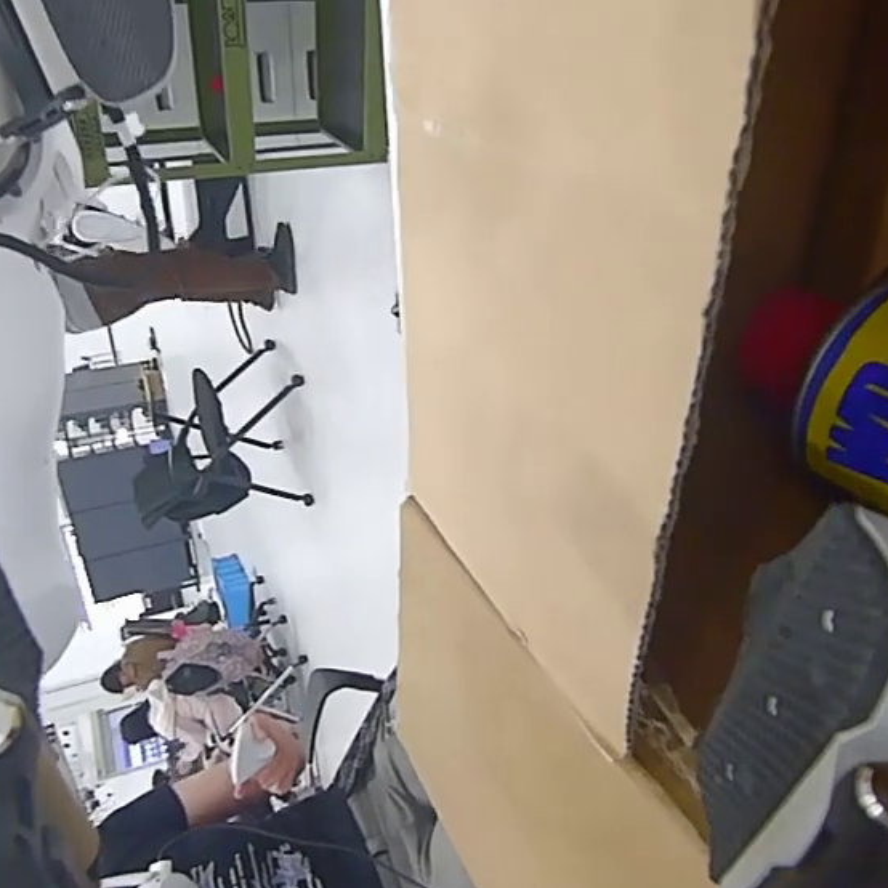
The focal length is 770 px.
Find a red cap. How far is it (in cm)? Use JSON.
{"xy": [792, 321], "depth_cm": 21.5}
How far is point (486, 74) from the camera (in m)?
0.142
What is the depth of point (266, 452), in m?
3.802
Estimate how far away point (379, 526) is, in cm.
265.8
